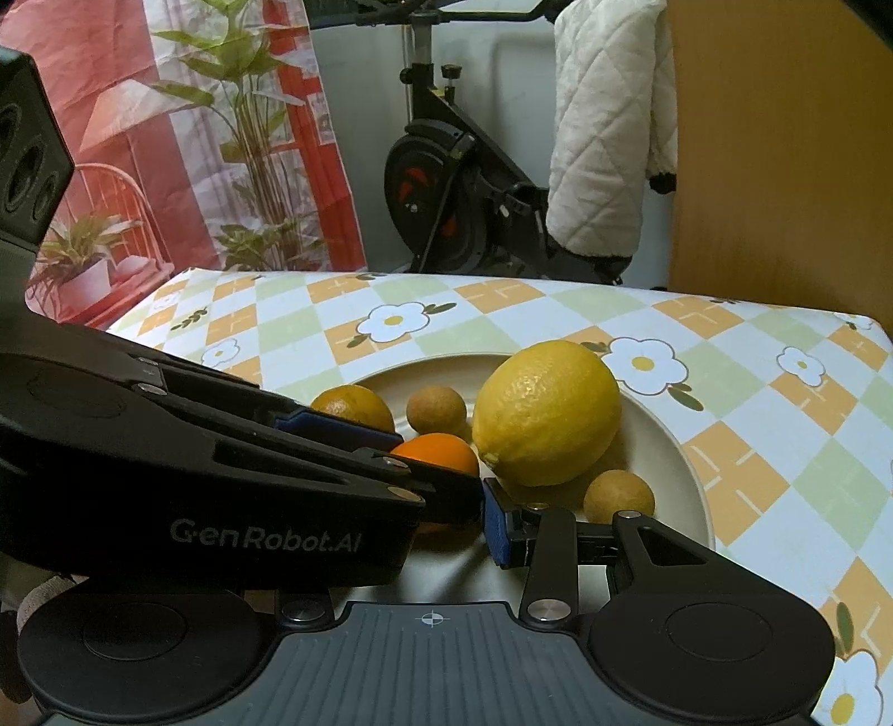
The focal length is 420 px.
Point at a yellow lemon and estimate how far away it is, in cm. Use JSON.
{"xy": [547, 412], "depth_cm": 14.4}
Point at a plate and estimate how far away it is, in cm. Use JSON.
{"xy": [451, 566], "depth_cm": 15.3}
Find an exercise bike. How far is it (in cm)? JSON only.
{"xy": [463, 208], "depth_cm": 106.9}
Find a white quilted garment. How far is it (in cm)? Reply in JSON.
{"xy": [615, 116], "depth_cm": 44.1}
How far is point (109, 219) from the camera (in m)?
0.66
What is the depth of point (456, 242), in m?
1.18
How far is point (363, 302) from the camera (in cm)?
34.6
